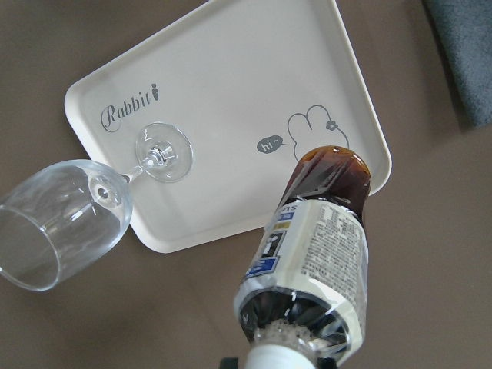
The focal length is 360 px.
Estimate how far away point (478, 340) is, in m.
0.385
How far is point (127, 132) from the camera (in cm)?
40.0
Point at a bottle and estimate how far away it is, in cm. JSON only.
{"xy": [300, 301], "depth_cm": 15.4}
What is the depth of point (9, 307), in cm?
60.4
